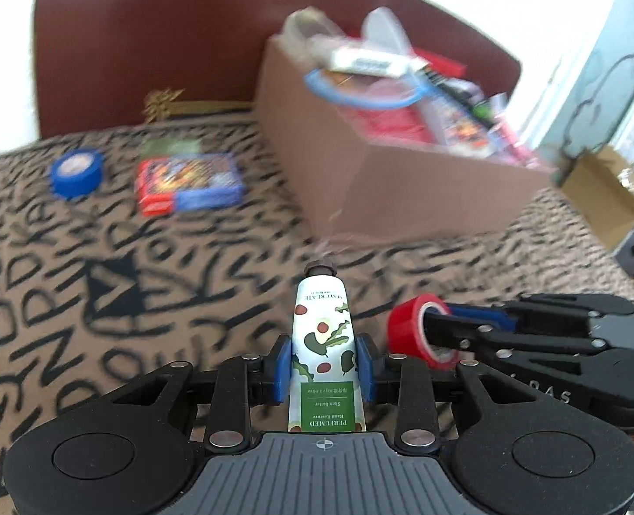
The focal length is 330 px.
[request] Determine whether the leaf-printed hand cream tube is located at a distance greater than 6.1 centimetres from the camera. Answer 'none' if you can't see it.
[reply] Yep.
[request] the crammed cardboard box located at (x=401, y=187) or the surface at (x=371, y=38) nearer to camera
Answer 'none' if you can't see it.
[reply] The crammed cardboard box located at (x=401, y=187).
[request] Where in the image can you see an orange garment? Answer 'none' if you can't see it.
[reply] none
